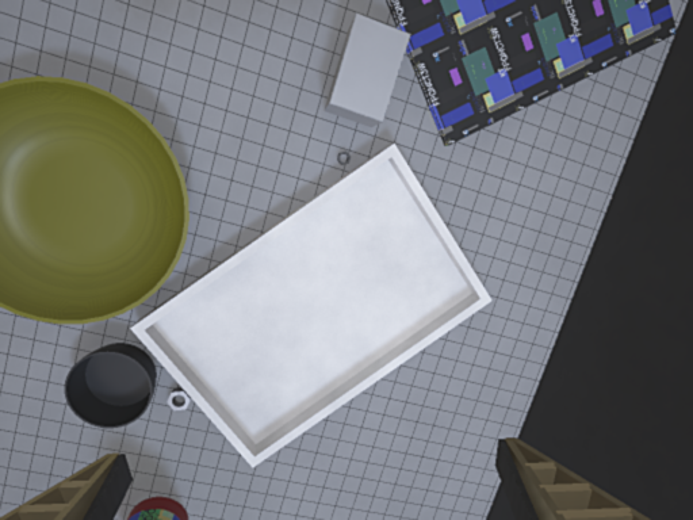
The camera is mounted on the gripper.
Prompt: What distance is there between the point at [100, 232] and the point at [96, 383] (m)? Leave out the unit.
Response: 0.12

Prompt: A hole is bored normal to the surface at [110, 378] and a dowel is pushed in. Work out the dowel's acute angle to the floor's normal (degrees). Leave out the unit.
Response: 0

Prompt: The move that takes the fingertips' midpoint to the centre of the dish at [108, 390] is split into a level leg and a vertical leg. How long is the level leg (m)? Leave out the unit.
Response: 0.17

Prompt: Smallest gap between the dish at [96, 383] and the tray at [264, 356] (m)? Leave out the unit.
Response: 0.01

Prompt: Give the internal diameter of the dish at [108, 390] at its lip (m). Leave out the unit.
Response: 0.06

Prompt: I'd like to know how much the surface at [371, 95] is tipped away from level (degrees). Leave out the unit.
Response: 0

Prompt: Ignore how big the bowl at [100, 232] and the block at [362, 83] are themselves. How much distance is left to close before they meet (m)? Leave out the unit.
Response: 0.11

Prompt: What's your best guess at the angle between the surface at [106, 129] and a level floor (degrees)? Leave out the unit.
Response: 35

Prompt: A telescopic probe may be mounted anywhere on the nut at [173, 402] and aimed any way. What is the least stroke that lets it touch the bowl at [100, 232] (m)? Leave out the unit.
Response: 0.08

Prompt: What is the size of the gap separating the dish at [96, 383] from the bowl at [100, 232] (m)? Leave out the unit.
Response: 0.03

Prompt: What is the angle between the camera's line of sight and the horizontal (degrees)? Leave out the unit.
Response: 76

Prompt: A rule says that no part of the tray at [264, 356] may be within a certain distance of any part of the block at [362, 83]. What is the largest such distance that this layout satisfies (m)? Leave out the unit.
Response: 0.02

